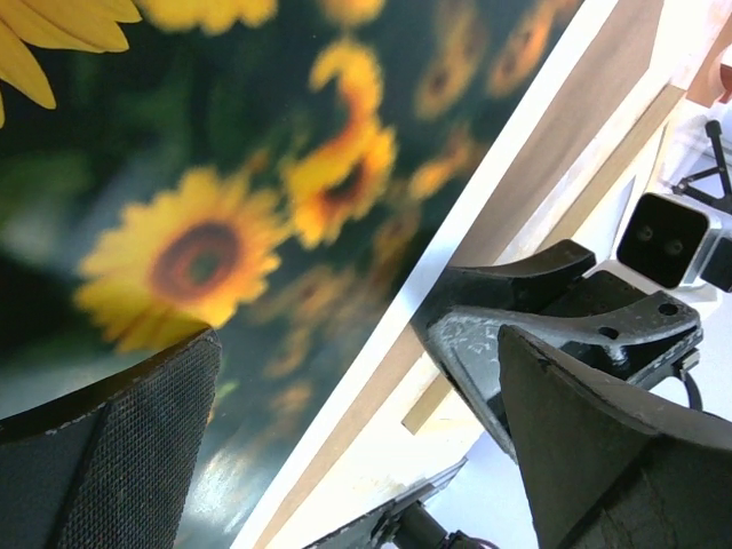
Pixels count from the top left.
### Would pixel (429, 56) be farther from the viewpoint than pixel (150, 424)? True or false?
true

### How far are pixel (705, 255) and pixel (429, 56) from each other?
0.190 m

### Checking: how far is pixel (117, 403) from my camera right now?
0.088 m

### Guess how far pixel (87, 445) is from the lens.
0.078 m

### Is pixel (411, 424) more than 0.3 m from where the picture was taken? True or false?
true

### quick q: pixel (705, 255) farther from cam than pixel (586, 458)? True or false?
true

